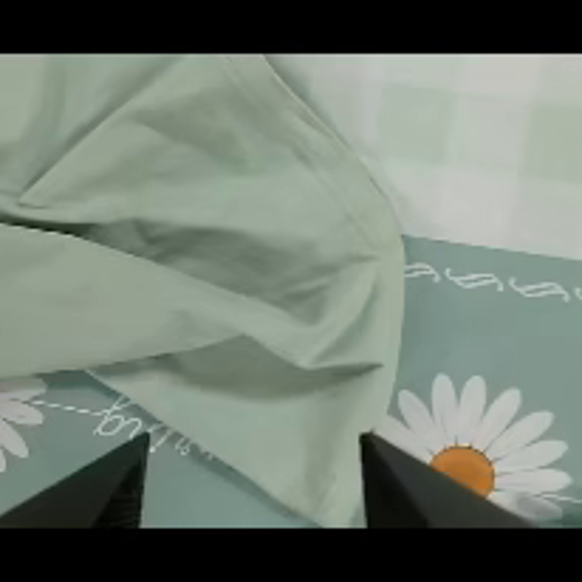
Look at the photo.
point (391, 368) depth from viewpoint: 35 centimeters.
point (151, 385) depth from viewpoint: 38 centimeters.
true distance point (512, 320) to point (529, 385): 4 centimeters.
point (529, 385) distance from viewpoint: 37 centimeters.
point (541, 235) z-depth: 36 centimeters.
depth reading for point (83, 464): 39 centimeters.
